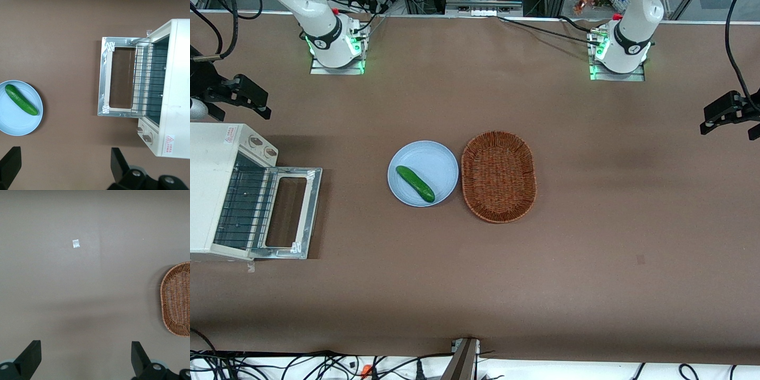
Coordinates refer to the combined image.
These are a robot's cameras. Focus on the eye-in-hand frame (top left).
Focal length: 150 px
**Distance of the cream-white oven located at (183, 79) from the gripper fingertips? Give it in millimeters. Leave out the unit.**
363

